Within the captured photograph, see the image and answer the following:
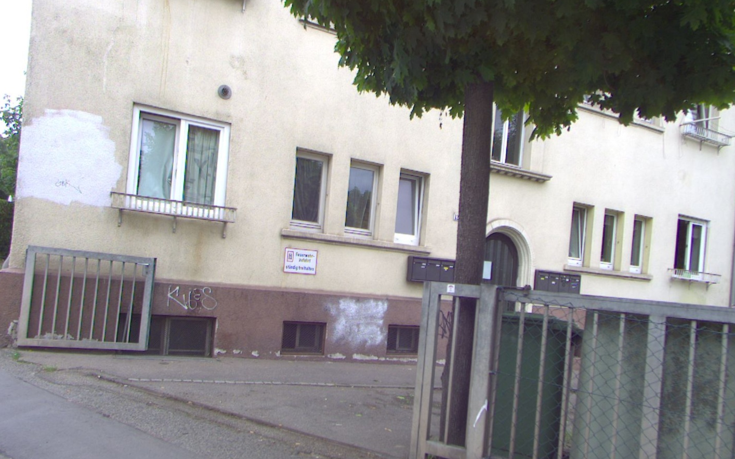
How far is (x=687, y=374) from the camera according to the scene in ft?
9.34

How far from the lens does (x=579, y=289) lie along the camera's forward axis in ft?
31.3

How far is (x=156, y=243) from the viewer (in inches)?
255

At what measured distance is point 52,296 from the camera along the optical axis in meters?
5.83

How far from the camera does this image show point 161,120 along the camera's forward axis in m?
6.76

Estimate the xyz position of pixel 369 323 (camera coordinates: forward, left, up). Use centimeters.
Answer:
(766, -2, -137)

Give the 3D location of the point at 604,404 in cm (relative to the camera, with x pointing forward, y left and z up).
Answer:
(711, -332, -237)

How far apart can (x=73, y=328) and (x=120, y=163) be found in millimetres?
1992

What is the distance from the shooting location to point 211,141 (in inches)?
275

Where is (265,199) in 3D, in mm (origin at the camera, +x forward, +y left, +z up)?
(7138, 1425, 398)

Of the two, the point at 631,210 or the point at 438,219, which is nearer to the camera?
the point at 438,219

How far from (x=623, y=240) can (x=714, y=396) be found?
27.1 ft

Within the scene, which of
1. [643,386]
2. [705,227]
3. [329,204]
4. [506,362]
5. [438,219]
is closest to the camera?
[643,386]

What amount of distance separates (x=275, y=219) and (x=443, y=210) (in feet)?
9.24

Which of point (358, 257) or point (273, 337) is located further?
point (358, 257)

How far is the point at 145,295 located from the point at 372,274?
3258 millimetres

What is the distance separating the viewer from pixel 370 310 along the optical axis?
7700 mm

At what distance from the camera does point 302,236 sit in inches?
287

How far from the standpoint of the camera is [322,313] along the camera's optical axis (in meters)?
7.33

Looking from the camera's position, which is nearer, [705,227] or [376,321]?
[376,321]

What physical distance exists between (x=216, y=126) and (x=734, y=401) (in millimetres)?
6200

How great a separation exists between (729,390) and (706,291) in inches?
411

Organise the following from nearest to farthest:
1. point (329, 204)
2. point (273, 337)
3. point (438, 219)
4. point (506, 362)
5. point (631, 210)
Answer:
1. point (506, 362)
2. point (273, 337)
3. point (329, 204)
4. point (438, 219)
5. point (631, 210)
